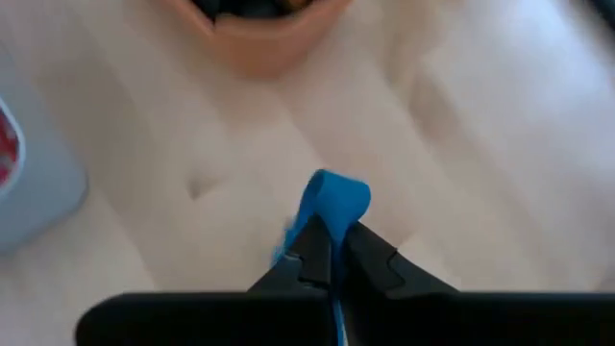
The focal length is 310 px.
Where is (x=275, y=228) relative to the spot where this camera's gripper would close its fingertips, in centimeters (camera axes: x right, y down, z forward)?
(-3.3, 2.1, 11.5)

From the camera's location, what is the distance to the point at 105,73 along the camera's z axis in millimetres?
223

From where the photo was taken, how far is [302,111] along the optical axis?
245 mm

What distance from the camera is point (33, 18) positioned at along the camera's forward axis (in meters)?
0.221

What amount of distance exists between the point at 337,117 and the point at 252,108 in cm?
6.7

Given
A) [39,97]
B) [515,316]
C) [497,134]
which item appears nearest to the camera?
[515,316]

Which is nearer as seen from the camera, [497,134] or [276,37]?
[276,37]

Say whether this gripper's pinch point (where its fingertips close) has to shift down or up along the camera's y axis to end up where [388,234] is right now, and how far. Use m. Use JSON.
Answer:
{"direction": "down", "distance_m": 0.029}

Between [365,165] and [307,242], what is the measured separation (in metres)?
0.176

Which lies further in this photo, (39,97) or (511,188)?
(511,188)

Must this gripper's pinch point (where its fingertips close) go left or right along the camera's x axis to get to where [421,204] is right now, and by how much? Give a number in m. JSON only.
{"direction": "right", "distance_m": 0.081}

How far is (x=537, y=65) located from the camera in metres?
0.299

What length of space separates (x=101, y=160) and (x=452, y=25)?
0.314m

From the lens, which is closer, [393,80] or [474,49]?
[393,80]

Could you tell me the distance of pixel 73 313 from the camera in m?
0.191

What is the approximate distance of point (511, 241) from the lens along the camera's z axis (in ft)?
0.842

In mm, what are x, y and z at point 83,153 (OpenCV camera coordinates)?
(-151, -13, 209)

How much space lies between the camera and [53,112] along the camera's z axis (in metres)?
0.210

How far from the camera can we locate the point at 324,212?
0.095 m

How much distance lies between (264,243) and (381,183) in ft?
0.332

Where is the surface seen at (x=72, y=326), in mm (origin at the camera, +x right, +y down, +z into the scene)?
(-143, 94, 189)

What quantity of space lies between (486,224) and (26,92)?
0.353 meters

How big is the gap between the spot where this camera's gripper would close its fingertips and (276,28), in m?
0.136

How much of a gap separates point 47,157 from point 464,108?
31.9cm

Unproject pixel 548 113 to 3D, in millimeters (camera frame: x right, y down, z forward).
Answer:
(226, -55, 290)

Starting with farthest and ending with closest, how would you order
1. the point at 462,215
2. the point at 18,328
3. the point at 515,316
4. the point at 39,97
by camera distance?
the point at 462,215 > the point at 39,97 > the point at 18,328 > the point at 515,316

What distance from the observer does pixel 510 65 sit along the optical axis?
0.963 feet
